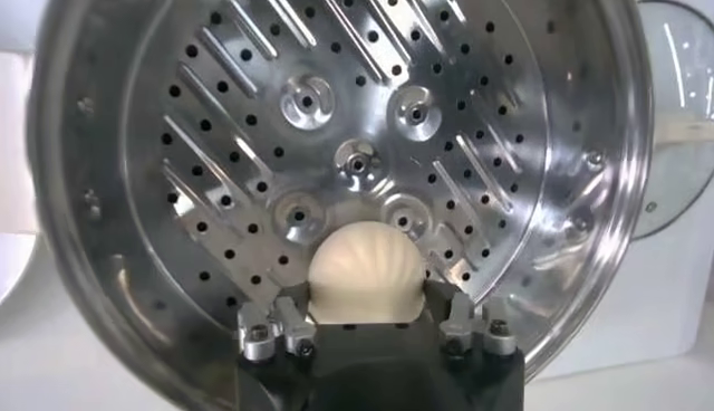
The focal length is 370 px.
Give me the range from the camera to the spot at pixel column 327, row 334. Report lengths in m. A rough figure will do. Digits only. 0.16
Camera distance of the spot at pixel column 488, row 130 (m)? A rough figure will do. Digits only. 0.26
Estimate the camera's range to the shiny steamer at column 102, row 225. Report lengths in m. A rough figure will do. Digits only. 0.19
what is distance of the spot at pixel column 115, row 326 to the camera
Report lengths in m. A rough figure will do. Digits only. 0.17
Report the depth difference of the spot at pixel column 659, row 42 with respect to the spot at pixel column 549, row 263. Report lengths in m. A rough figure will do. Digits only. 0.18
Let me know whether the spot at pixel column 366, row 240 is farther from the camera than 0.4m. No
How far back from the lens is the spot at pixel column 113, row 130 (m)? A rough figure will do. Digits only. 0.20
